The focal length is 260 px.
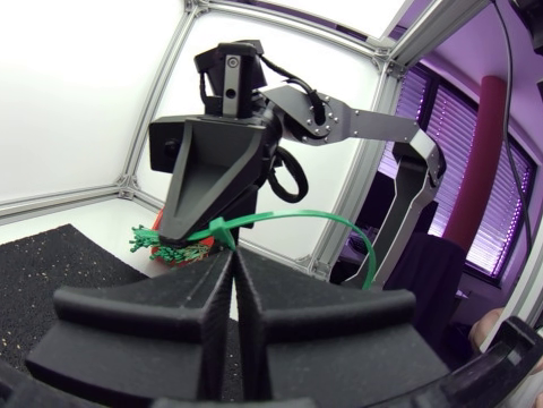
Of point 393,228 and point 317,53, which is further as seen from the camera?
point 317,53

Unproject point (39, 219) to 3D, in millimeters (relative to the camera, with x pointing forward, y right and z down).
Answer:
(414, -534, 49)

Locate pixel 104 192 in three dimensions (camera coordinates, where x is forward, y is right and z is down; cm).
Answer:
(67.9, -51.8, -3.0)

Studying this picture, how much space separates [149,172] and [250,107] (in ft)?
2.58

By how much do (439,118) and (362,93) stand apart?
2341mm

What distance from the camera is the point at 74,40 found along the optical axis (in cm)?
35.5

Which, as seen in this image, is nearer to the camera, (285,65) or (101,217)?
(101,217)

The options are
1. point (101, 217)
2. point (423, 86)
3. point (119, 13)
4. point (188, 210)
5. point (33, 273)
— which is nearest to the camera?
point (188, 210)

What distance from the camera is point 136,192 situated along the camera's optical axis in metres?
0.80

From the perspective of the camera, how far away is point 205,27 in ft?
2.39

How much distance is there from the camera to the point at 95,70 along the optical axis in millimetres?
473

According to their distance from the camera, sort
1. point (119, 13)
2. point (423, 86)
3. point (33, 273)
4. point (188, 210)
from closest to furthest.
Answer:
1. point (188, 210)
2. point (33, 273)
3. point (119, 13)
4. point (423, 86)

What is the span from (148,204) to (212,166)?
30.50 inches

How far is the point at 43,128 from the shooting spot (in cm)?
39.1

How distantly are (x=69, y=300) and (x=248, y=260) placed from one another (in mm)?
61

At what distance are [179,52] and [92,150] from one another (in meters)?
0.45

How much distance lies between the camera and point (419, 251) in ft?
3.00

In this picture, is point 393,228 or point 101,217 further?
point 101,217

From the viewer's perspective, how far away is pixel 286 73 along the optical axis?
0.24m

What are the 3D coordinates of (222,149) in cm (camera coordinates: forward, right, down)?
(14.3, -2.8, -3.2)

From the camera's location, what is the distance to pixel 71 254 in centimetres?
37.8

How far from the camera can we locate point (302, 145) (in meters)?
0.79

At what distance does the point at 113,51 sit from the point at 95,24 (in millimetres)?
114
